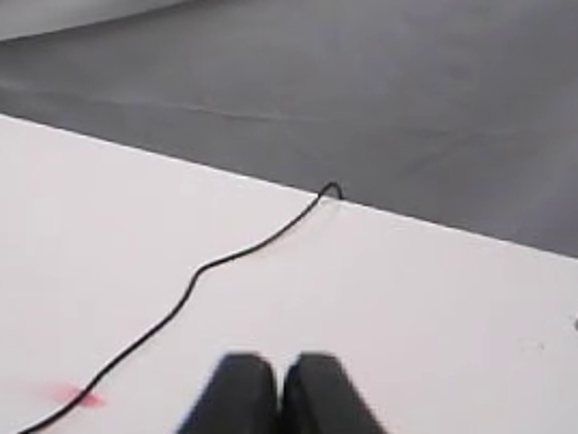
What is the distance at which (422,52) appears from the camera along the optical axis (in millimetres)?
1239

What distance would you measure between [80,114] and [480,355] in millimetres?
902

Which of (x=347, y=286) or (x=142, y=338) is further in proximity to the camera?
(x=347, y=286)

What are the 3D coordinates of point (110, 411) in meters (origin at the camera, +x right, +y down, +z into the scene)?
(-0.082, 0.089, 0.488)

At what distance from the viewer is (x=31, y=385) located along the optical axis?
49.7 cm

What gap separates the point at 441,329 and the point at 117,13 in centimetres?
82.4

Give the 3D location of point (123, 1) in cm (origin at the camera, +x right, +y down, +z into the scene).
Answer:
(-20.3, -26.5, 128.8)

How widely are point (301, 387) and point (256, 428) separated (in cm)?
1.5

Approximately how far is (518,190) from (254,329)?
77.3 centimetres

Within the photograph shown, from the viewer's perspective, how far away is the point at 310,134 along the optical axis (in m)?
1.309

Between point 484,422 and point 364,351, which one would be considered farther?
point 364,351

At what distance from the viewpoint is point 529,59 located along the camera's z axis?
47.86 inches

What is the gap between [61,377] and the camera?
19.91 inches

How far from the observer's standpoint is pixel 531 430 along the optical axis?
51.6cm

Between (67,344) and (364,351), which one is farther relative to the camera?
(364,351)

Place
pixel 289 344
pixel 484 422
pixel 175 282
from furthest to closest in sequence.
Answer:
1. pixel 175 282
2. pixel 289 344
3. pixel 484 422

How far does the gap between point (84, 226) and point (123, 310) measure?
100mm

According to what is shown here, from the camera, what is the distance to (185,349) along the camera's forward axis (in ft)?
1.791

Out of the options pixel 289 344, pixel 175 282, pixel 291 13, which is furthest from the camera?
pixel 291 13

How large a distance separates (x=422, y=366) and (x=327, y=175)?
0.779m

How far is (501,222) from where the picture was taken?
4.264 ft

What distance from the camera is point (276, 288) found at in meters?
0.615

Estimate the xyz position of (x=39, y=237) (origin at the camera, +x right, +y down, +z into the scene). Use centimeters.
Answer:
(-14.9, 1.2, 63.0)
